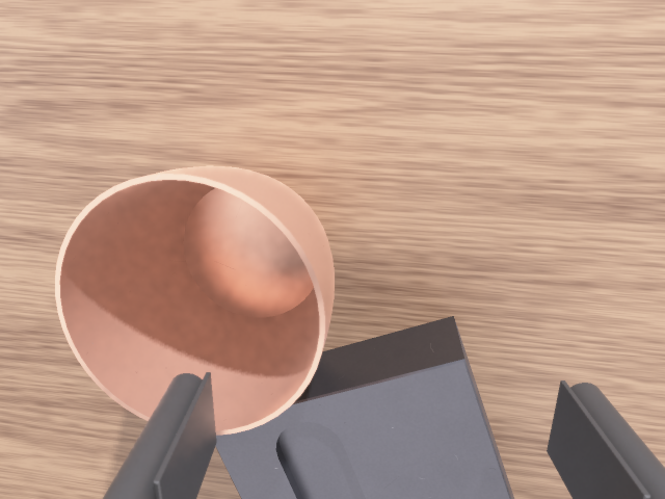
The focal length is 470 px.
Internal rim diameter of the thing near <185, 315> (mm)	61
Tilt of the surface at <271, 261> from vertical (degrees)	90
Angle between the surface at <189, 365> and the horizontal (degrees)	83
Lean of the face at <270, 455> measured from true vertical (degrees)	89
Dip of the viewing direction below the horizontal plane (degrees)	72
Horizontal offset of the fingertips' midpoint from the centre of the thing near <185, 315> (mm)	50
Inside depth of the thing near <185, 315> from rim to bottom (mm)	50
